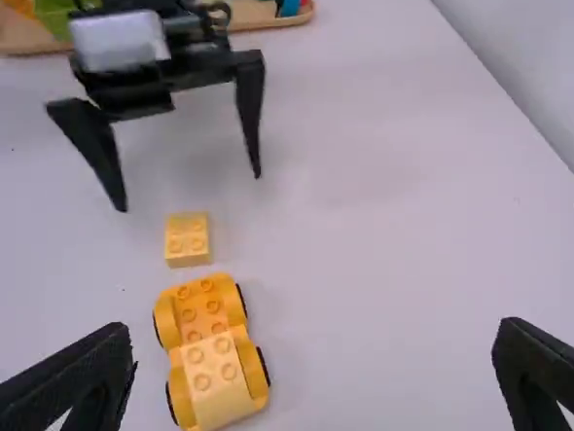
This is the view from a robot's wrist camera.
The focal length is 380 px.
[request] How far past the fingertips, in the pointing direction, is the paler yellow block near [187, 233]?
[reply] Around 7.2 inches to go.
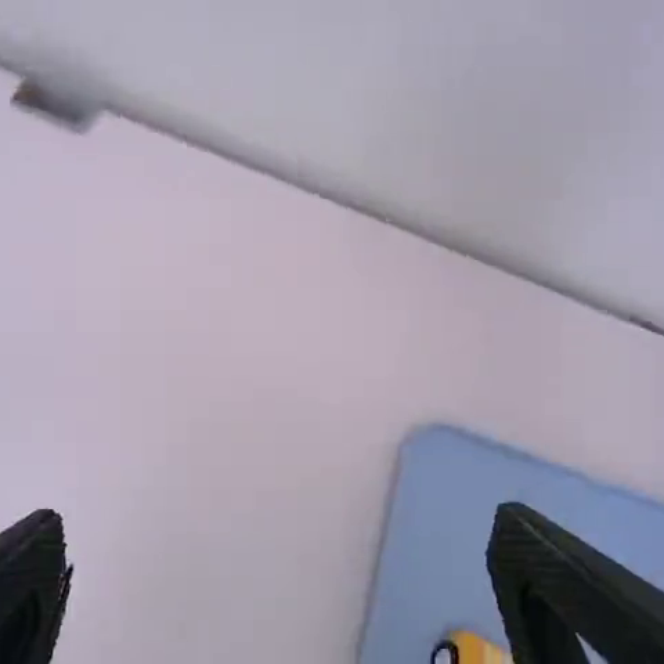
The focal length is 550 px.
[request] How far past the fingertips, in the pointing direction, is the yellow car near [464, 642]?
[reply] Around 6.3 inches to go.
